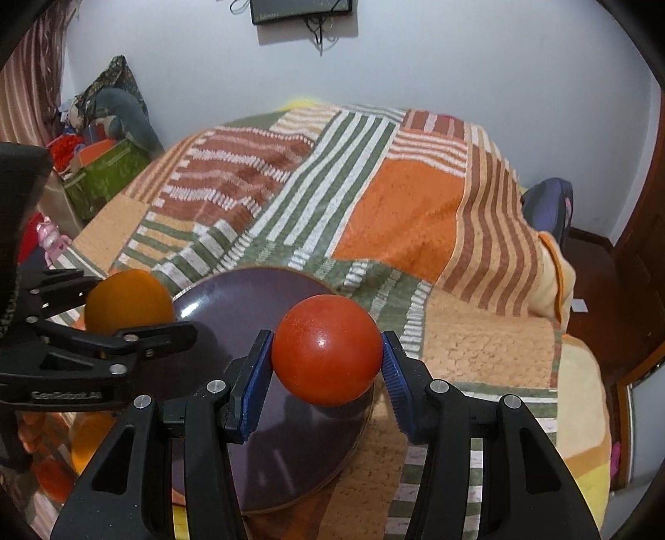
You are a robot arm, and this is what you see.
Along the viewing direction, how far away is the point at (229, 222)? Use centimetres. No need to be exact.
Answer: Roughly 26 centimetres.
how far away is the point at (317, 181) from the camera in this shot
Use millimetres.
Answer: Around 304 millimetres.
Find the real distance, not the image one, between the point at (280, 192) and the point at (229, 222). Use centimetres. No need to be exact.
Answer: approx 8 centimetres
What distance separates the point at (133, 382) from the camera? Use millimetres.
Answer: 78 millimetres.
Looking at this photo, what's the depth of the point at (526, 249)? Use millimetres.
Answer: It's roughly 233 millimetres from the lens.
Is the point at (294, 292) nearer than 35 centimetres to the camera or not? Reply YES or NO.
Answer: YES
